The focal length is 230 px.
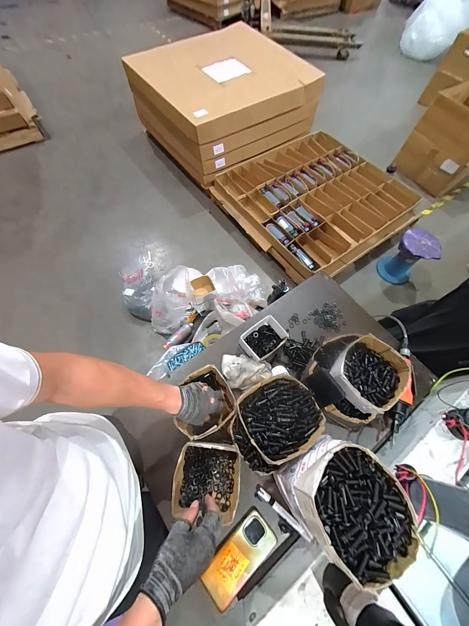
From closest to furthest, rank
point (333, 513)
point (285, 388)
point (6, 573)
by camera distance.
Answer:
point (6, 573) < point (333, 513) < point (285, 388)

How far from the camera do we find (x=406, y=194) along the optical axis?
5.452ft

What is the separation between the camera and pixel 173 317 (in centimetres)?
130.5

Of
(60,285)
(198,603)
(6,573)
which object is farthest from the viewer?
(60,285)

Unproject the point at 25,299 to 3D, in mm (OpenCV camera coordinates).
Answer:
(-1366, -88, 1530)

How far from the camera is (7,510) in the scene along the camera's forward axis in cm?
23.0

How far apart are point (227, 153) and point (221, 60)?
633mm

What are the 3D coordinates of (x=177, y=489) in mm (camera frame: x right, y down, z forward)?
(-130, 401, 534)

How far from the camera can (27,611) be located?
229 millimetres

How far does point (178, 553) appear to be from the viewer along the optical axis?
0.362 metres

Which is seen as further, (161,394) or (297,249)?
(297,249)

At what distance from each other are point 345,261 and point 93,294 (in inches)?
68.96

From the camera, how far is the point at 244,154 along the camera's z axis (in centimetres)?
174.6

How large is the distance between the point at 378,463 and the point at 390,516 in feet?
0.221

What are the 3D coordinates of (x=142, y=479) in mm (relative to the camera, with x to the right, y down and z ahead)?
(-215, 389, 551)

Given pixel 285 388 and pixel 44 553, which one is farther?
pixel 285 388

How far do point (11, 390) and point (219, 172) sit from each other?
1.874 m

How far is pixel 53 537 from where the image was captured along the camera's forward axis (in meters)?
0.284

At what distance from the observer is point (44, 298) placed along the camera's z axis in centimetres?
158.0

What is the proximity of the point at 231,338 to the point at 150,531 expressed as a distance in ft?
1.640

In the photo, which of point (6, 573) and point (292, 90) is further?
point (292, 90)

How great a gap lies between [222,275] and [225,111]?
104.6cm

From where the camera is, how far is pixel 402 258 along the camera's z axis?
1448 millimetres
